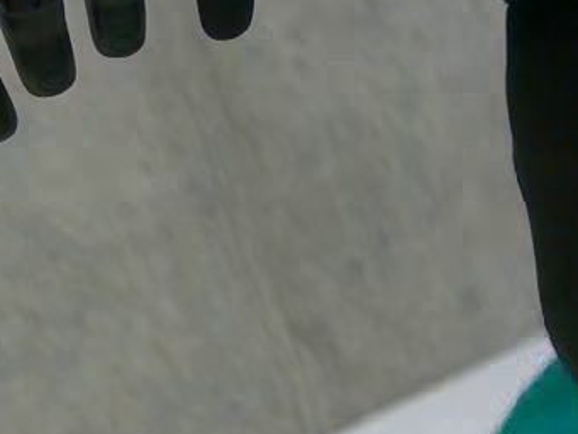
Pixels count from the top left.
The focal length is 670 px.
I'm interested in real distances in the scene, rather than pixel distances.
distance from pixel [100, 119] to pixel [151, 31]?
My estimate is 9.4 cm.
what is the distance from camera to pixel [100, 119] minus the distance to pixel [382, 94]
About -9.8 cm.
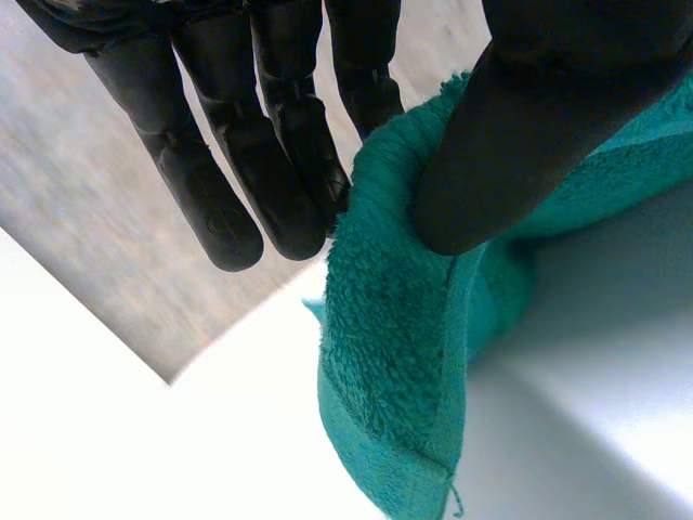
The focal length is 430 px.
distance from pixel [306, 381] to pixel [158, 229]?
My estimate is 38.1 cm.
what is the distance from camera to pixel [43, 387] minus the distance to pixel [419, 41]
About -16.8 cm.
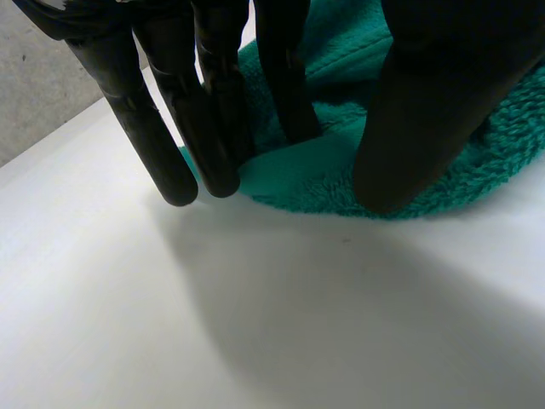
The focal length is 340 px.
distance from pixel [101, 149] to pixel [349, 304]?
My estimate is 37.4 cm.
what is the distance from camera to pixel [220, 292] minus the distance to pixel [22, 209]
About -14.7 cm.
